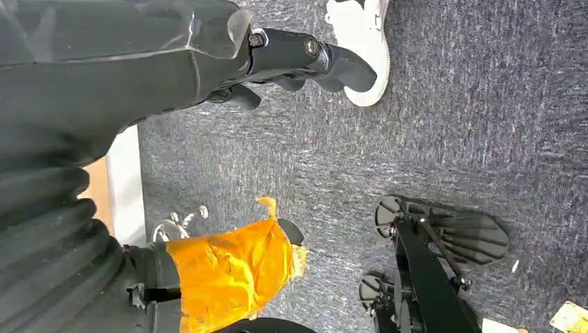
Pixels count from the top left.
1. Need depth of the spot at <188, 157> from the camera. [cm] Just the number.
101.7
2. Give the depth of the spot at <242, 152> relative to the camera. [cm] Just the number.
87.0
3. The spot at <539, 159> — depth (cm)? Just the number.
48.1
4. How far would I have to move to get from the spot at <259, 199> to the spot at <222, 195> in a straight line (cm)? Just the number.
16.1
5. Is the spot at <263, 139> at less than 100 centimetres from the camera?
yes
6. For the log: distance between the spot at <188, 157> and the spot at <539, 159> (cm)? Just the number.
94.0
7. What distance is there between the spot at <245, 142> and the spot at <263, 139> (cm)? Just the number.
6.6
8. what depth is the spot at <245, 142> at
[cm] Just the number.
85.3
